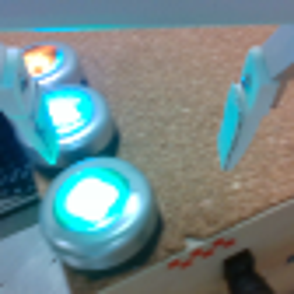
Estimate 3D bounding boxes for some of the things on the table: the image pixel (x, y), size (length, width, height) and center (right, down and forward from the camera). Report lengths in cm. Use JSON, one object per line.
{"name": "silver round push light", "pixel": [99, 211], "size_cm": [6.4, 6.2, 4.1], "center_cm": [-2.7, 4.3, 22.6]}

